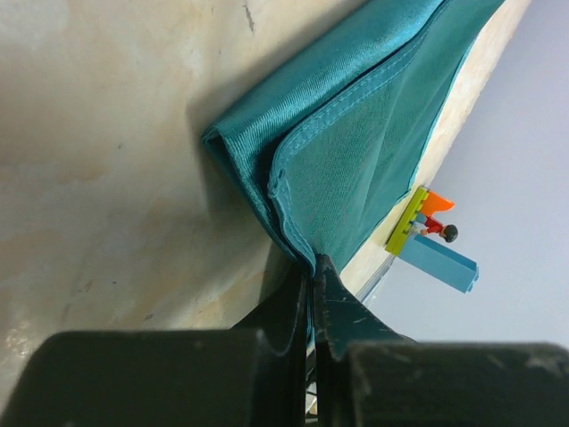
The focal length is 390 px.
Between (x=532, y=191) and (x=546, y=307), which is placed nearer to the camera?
(x=532, y=191)

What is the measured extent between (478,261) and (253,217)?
25.17 inches

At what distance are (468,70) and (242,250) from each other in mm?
305

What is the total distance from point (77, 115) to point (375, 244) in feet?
1.373

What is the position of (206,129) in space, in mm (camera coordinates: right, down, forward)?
(-18, -20, 91)

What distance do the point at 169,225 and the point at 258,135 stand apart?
3.2 cm

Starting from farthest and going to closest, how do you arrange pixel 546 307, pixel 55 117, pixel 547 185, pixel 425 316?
pixel 425 316 > pixel 546 307 > pixel 547 185 > pixel 55 117

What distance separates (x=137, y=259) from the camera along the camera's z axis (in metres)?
0.097

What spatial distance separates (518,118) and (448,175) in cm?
13.6

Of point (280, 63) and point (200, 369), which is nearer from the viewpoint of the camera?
point (200, 369)

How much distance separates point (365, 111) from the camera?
15.8 centimetres

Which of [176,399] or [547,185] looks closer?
[176,399]

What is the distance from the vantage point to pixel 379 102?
16.3 centimetres

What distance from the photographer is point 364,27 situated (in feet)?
0.395

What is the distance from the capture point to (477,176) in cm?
61.2

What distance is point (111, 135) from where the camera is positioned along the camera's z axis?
7.1 cm

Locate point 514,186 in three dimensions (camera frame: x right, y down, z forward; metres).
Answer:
(0.365, -0.043, 0.584)

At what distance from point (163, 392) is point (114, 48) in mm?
54

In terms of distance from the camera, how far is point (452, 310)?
726mm

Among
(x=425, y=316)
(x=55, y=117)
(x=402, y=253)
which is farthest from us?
(x=425, y=316)

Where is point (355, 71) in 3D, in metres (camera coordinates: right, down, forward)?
(0.023, -0.046, 0.124)

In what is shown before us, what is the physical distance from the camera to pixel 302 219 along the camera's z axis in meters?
0.158

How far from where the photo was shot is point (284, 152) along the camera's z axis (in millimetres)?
111
